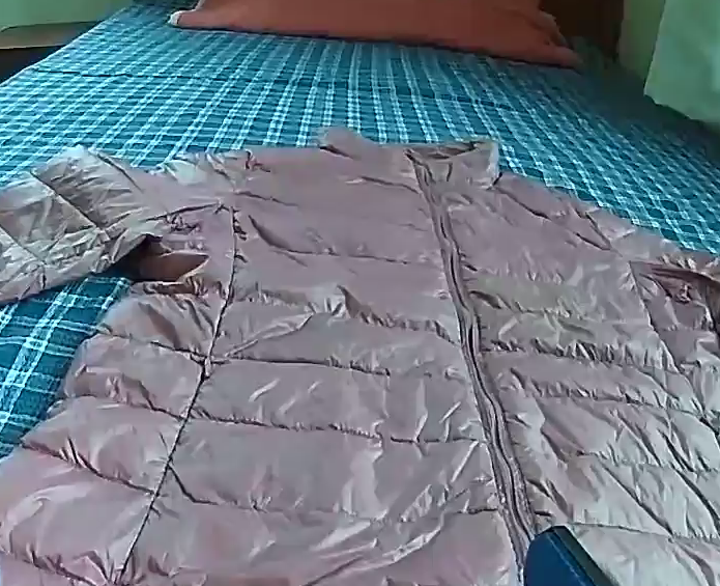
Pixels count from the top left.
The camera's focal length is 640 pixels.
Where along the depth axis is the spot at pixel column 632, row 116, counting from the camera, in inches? The spot at pixel column 632, row 116 sits about 49.2 inches away.
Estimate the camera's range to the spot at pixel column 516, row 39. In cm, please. Close to 152.5 centimeters.
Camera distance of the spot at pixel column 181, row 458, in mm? Somewhere near 330 millimeters.
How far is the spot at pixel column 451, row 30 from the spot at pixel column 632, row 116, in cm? About 49.7 centimeters.
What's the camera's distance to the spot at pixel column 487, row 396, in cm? That's 41.7 centimeters.
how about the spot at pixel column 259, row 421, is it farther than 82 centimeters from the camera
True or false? False.
